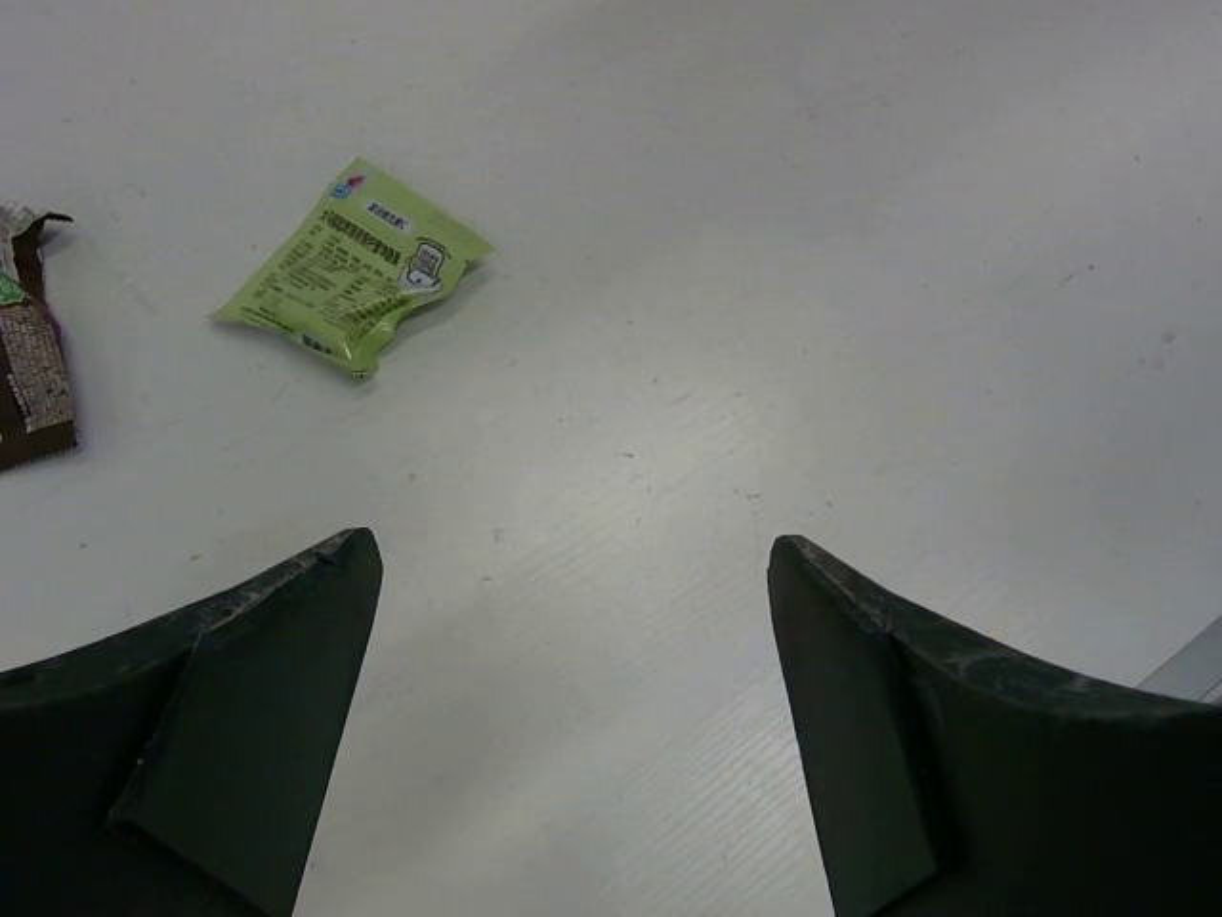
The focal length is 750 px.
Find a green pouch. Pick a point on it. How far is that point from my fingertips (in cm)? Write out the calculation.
Where the fingertips would meet: at (569, 550), depth ≈ 14.9 cm
Green pouch: at (375, 253), depth ≈ 34.5 cm
Ahead = object depth - fingertip depth = 34.5 - 14.9 = 19.6 cm
Right of the fingertips ≈ -9.7 cm
Down from the fingertips ≈ -11.5 cm
Straight-line distance = √(ahead² + right² + down²) = √(19.6² + (-9.7)² + (-11.5)²) = 24.7 cm
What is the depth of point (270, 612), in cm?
10.3
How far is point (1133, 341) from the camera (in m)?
0.35
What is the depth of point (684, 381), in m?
0.34
